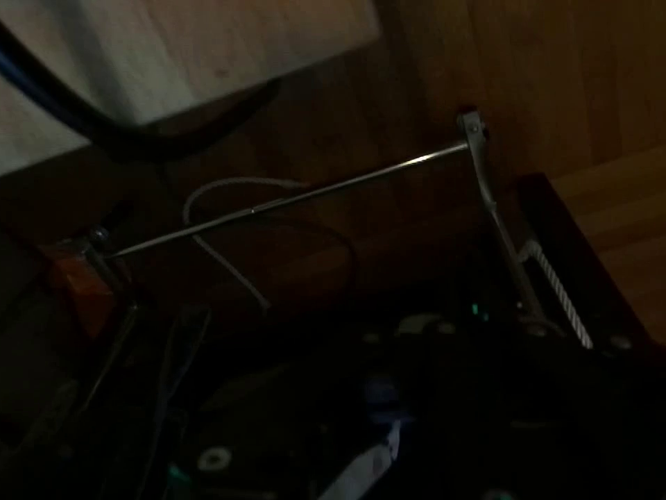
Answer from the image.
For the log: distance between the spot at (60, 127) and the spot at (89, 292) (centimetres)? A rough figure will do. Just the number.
110
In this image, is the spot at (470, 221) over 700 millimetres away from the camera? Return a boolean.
true
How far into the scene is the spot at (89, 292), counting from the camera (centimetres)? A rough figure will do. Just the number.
116
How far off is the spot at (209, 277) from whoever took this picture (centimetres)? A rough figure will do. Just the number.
115
